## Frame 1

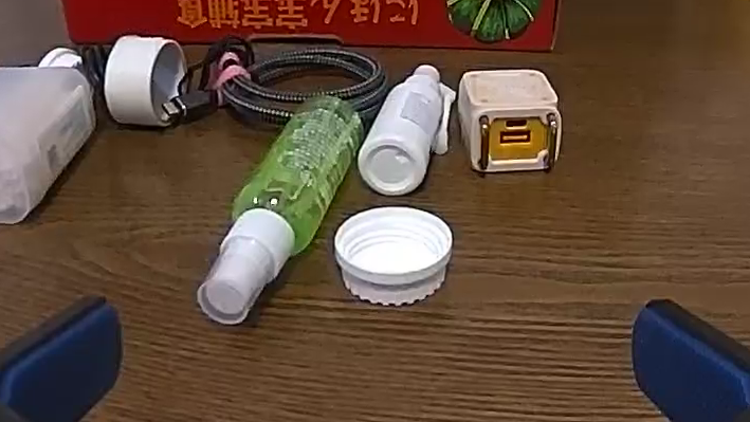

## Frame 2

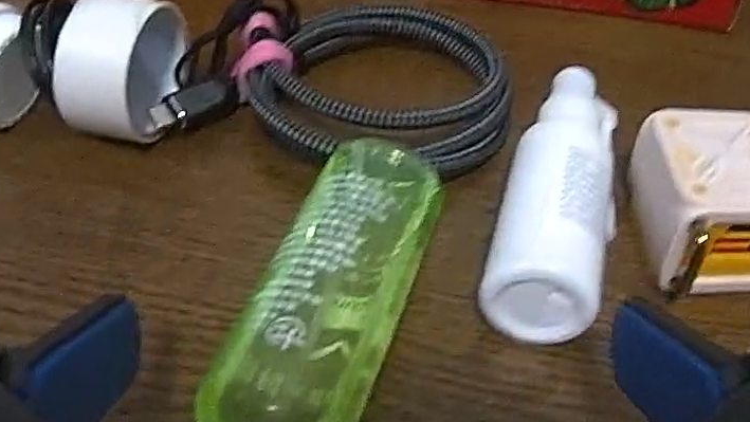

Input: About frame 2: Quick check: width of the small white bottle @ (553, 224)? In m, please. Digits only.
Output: 0.030
